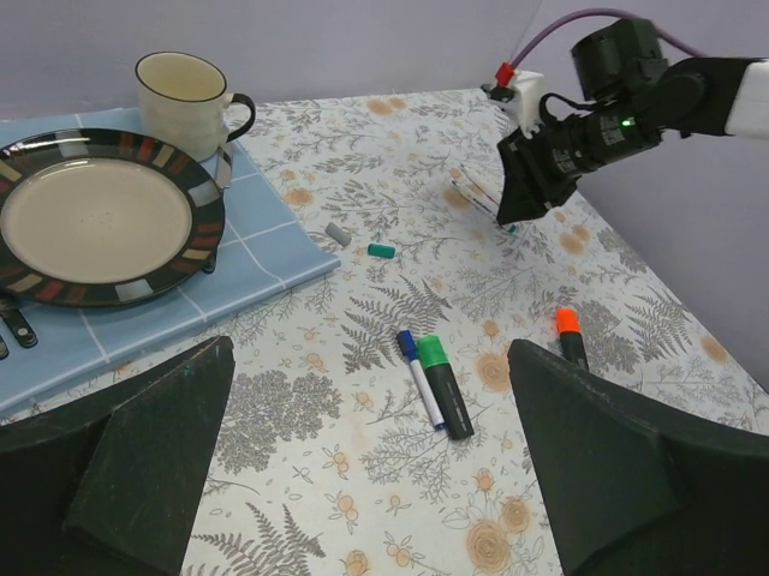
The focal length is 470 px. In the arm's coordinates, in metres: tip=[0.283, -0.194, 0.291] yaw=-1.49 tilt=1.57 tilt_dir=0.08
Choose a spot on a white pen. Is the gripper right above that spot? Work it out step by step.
White pen: at (406, 345)
Spot straight below the gripper: (257, 534)
Gap right in the image ~ 0.117 m
Gap up in the image ~ 0.179 m
Image right, in the arm's axes = (cos(yaw), sin(yaw)) = (cos(-1.49), sin(-1.49)) = (0.081, -0.997)
Image up, in the arm's axes = (-sin(yaw), cos(yaw)) = (0.997, 0.081)
Move = gap right * image right + gap up * image up = 0.117 * (0.081, -0.997) + 0.179 * (0.997, 0.081) = (0.188, -0.102) m
New position = tip + move = (0.283, -0.194) + (0.188, -0.102) = (0.471, -0.296) m
Length of the move = sqrt(0.188**2 + (-0.102)**2) = 0.214 m
Lined up (within 0.02 m)? 0.214 >= 0.02, so no
